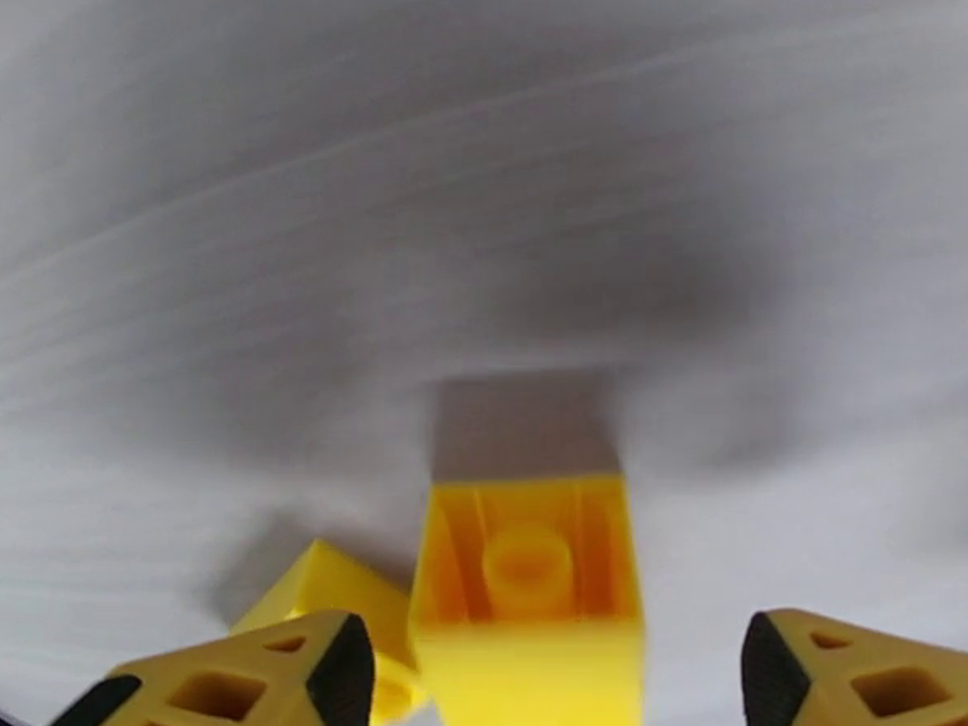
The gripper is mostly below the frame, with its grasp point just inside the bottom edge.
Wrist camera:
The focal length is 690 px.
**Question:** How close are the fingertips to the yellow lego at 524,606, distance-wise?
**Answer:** 13 millimetres

